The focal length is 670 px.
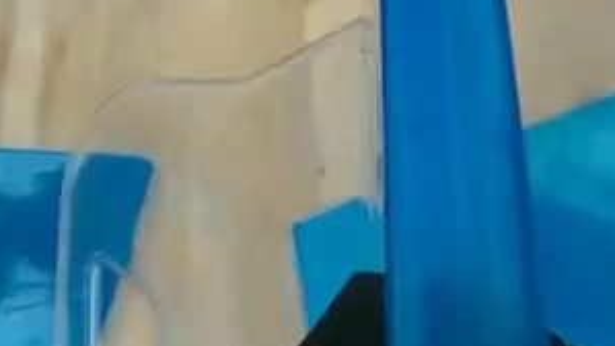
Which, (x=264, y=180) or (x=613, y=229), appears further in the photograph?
(x=264, y=180)

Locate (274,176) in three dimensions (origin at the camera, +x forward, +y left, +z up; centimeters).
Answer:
(31.5, 1.5, -0.1)

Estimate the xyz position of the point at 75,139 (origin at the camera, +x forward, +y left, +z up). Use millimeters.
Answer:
(408, 139, 20)

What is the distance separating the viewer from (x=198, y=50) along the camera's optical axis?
37.5 centimetres

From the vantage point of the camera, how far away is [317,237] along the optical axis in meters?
0.284

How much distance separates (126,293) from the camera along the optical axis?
0.339 metres

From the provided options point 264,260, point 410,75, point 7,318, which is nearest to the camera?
point 410,75

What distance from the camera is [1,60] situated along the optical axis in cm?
48.7

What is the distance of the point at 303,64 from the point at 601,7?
0.139 metres

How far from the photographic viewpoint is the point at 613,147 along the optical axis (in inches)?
9.01

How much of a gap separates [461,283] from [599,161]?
0.192 meters

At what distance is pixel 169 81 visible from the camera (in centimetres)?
37.9

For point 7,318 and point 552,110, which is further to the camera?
point 7,318

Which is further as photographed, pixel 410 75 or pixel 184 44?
pixel 184 44

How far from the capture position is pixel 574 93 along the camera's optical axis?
9.82 inches

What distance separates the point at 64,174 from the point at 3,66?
0.437 ft

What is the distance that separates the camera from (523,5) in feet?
0.901

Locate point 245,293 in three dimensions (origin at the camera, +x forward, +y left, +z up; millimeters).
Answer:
(299, 27, -54)

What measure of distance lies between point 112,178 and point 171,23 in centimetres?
9.7

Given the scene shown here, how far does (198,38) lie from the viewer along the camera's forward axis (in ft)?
1.243

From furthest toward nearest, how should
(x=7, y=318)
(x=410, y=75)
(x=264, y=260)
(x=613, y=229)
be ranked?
(x=7, y=318), (x=264, y=260), (x=613, y=229), (x=410, y=75)

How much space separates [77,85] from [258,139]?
16.0cm

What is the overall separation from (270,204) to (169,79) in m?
0.114
